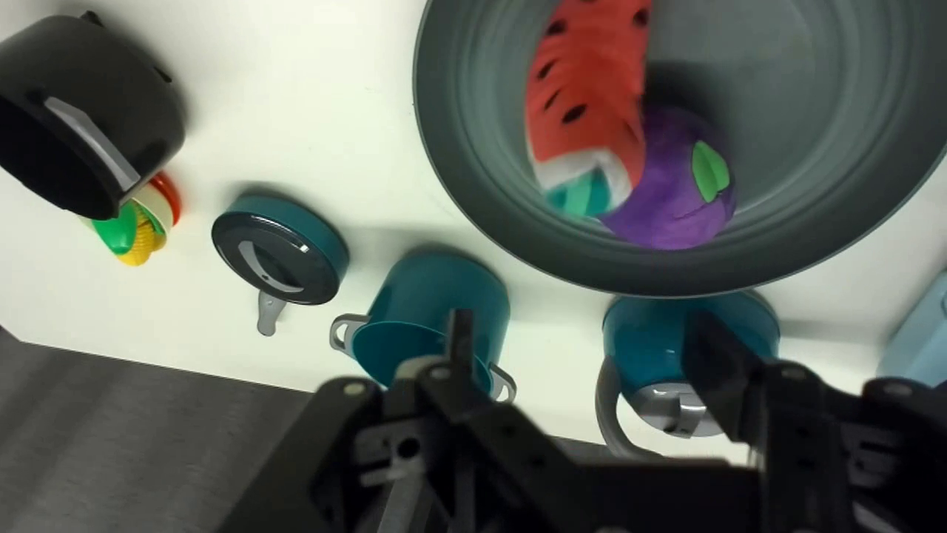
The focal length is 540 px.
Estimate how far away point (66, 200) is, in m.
0.37
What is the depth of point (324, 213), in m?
0.43
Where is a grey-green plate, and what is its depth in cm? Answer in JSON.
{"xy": [814, 76], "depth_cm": 25.6}
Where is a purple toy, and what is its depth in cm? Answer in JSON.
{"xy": [675, 213], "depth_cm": 23.9}
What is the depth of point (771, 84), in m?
0.26
